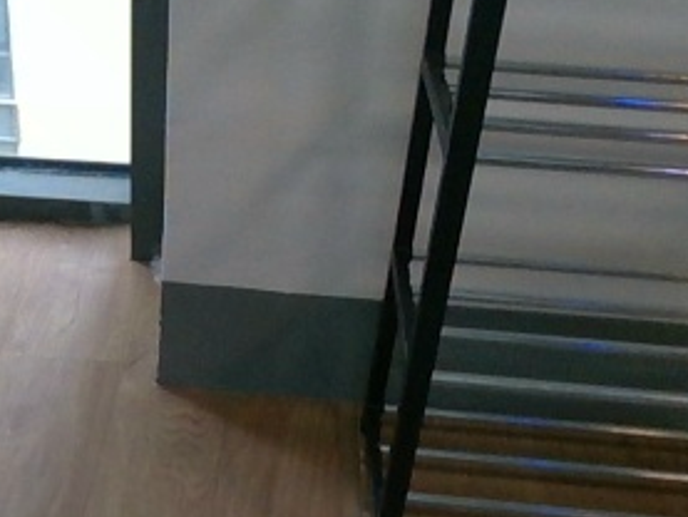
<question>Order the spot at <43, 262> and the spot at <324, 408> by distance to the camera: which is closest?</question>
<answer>spot at <324, 408></answer>
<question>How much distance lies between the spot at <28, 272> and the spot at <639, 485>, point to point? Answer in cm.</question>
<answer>68.8</answer>
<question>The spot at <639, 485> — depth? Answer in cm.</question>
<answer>86.9</answer>
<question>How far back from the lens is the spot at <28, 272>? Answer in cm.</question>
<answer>112.4</answer>
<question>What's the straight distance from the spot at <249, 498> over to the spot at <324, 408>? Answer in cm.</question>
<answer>14.5</answer>
